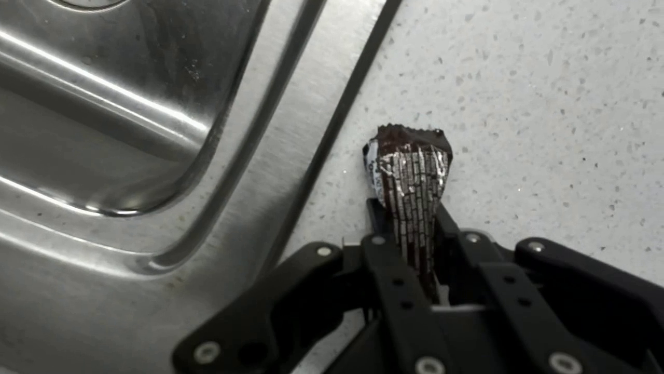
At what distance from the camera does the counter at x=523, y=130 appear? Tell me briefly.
Roughly 16.9 cm.
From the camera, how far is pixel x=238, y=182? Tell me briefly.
17.5 cm, roughly.
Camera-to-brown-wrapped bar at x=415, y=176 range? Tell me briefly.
The depth is 15.1 cm.
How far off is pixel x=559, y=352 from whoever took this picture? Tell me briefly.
7.1 cm.
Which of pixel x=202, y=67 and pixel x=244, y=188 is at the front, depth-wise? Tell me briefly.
Pixel x=244, y=188 is nearer the lens.
